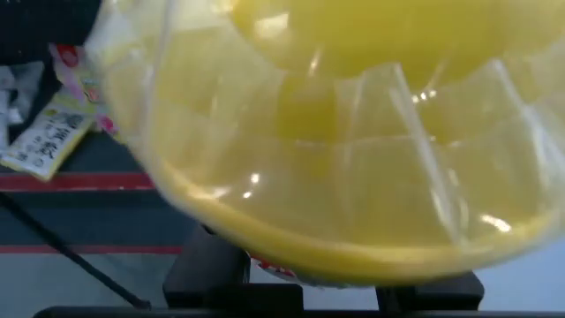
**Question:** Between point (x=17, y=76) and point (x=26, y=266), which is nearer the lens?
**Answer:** point (x=17, y=76)

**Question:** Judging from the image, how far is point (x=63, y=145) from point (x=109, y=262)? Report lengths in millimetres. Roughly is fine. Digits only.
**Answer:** 550

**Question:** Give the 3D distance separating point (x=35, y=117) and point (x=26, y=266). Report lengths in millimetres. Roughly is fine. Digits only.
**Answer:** 626

